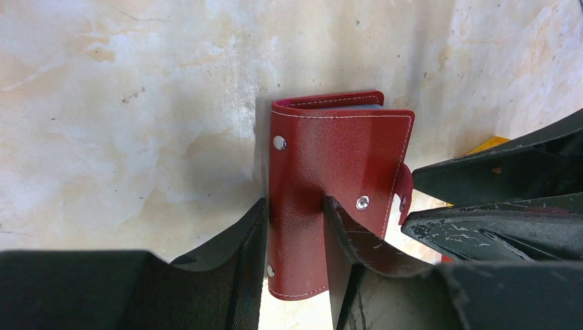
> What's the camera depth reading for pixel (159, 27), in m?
Approx. 0.103m
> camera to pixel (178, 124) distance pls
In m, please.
Approx. 0.118m
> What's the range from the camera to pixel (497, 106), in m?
Approx. 0.242m
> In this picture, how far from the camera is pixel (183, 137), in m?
Approx. 0.120m
